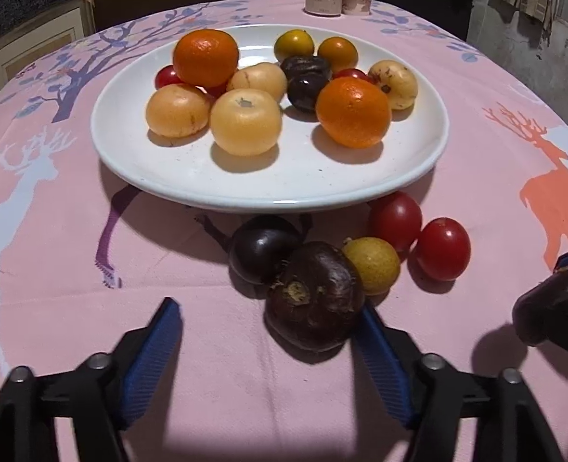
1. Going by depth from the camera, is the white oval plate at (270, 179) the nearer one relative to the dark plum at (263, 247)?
No
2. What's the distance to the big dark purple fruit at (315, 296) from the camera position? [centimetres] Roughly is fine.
That's 11 cm.
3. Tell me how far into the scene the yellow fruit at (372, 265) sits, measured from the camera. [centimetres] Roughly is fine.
That's 12 cm.
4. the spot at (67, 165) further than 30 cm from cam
No
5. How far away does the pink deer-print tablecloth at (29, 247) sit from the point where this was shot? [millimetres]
The camera is 138 mm from the pink deer-print tablecloth at (29, 247).
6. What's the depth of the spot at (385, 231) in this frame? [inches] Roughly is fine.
Close to 5 in.
